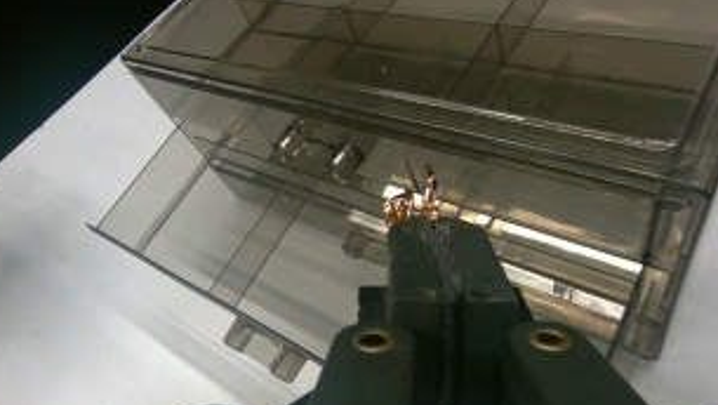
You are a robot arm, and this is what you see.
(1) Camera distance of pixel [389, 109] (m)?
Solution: 0.153
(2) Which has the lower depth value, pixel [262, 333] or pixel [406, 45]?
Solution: pixel [262, 333]
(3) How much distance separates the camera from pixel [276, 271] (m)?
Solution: 0.268
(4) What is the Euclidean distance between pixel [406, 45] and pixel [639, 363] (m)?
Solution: 0.159
